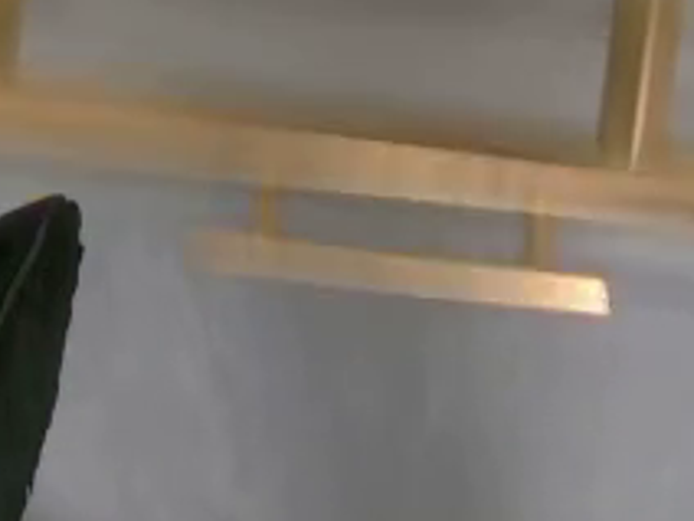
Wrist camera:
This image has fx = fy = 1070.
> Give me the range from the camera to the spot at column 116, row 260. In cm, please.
56.8 cm
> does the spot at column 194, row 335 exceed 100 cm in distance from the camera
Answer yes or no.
no
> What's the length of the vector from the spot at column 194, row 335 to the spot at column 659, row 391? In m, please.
0.236 m
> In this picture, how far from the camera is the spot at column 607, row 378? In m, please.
0.529 m
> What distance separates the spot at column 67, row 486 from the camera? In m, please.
0.569 m
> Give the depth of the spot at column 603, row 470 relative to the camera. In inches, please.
20.8 in
